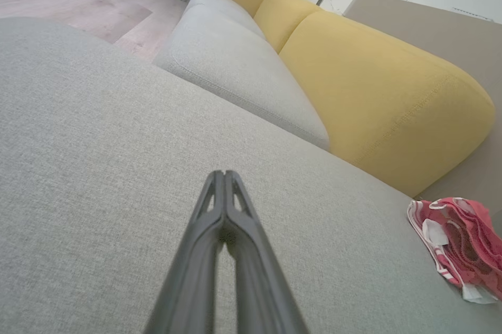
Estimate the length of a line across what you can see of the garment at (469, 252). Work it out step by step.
Real size ≈ 18.3 cm
Endpoints: (438, 199), (499, 301)
Size in pixels = √((499 − 438)² + (301 − 199)²) = 119 px
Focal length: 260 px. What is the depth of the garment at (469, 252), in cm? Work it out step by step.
Distance from the camera = focal length × real size ÷ size in pixels = 260 × 18.3 ÷ 119 = 40.0 cm
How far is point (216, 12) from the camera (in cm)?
134.5
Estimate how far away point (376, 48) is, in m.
0.859
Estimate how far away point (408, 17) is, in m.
1.189
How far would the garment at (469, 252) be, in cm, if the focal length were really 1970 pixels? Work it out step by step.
Distance from the camera = focal length × real size ÷ size in pixels = 1970 × 18.3 ÷ 119 = 302.9 cm
